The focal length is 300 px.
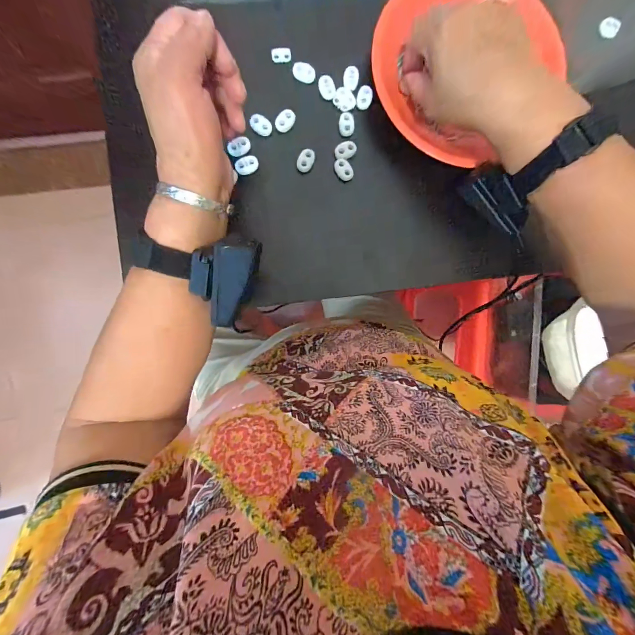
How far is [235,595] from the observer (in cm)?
13.7

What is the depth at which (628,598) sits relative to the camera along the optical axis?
11.9 centimetres

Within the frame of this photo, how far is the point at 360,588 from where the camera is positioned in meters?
0.142

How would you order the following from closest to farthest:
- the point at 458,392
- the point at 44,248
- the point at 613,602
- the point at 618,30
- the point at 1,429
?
the point at 613,602, the point at 458,392, the point at 618,30, the point at 1,429, the point at 44,248

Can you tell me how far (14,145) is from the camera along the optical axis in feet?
3.815

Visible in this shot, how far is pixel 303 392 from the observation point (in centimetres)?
23.5

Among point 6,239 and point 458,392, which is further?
point 6,239

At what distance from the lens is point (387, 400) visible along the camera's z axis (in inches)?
8.59

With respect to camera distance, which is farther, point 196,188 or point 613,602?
point 196,188

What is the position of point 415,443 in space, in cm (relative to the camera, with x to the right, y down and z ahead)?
(6.3, 8.0, 19.2)

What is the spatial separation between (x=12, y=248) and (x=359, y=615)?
1.726 meters

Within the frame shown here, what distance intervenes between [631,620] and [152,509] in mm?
231

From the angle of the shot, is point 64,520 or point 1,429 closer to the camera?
point 64,520

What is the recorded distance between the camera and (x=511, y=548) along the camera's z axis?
0.138m

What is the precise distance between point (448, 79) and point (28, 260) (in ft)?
5.621

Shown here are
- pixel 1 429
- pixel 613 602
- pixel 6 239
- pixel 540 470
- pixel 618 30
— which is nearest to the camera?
pixel 613 602

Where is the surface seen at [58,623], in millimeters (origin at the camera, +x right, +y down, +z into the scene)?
(-111, 131, 128)

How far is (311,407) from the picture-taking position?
220mm

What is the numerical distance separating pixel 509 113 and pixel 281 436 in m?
0.288

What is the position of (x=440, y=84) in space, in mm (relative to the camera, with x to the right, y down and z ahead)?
(100, -189, 243)

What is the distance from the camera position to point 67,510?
0.586 feet

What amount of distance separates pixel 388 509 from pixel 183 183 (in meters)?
0.241

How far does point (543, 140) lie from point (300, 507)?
0.986ft
